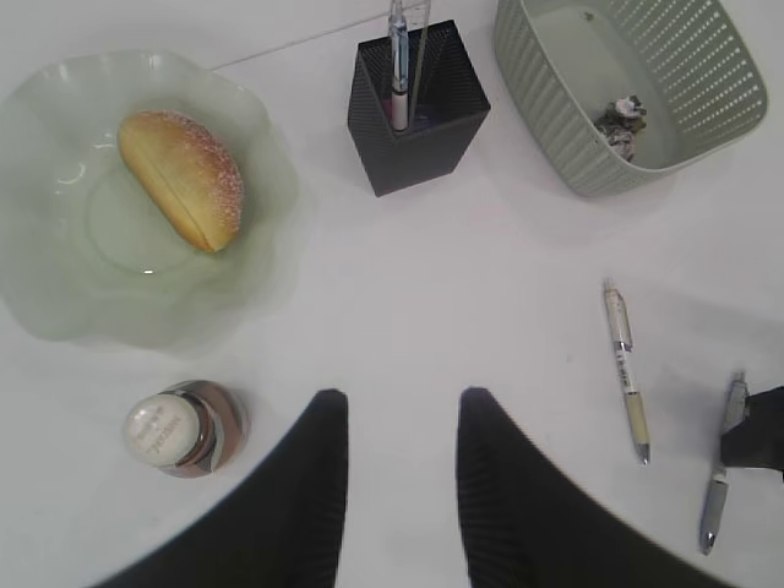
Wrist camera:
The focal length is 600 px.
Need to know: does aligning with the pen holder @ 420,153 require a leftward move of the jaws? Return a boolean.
false
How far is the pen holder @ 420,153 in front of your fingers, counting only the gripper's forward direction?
about 33.2 centimetres
